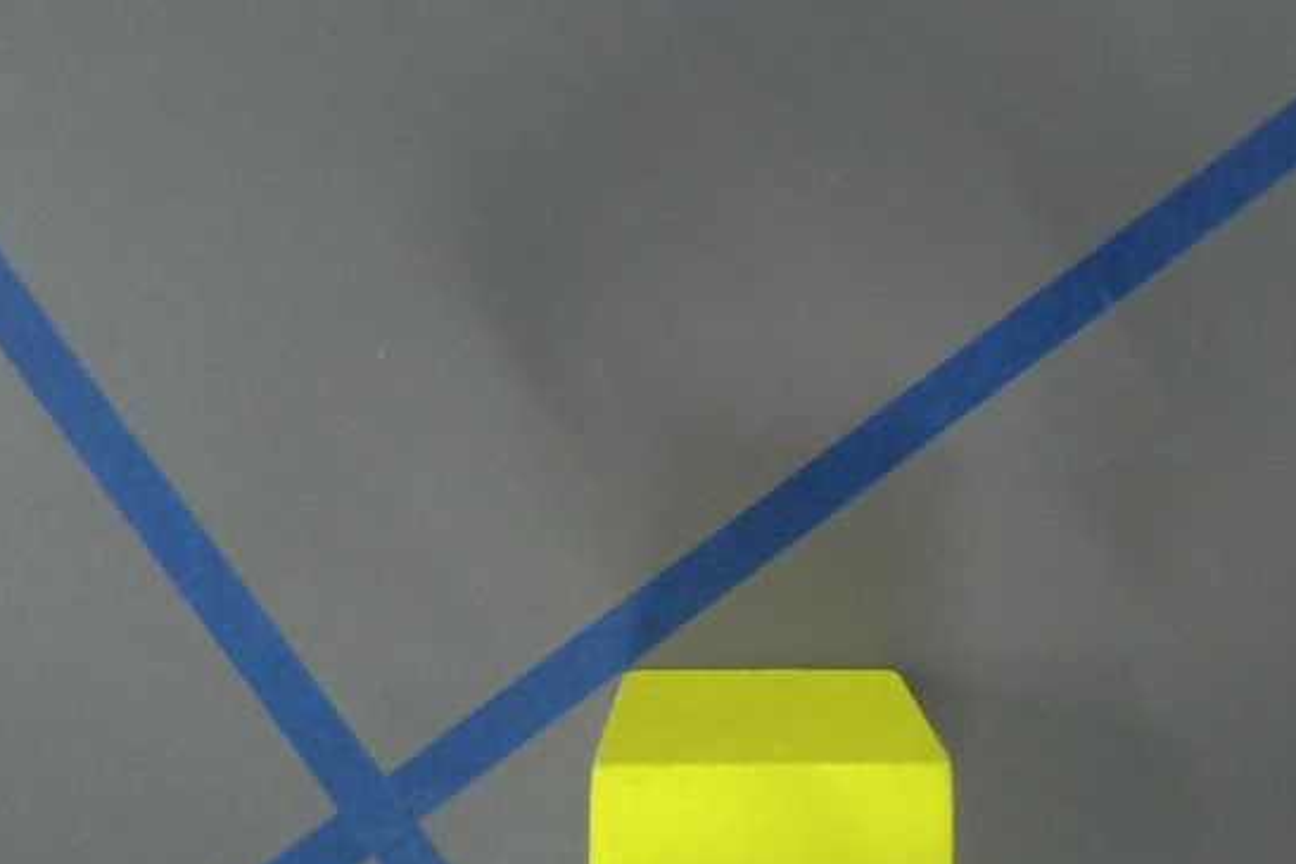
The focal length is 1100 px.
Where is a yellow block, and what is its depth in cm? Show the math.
Location: (765, 798)
Edges: (592, 798), (950, 798)
Size in the image = 950 − 592 = 358 px
Physical size ≈ 5.0 cm
Depth = focal length × physical size ÷ size in the image = 1100 × 5.0 ÷ 358 = 15.4 cm
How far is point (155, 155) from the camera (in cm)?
20.0
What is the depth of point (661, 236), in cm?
20.0
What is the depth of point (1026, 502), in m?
0.20
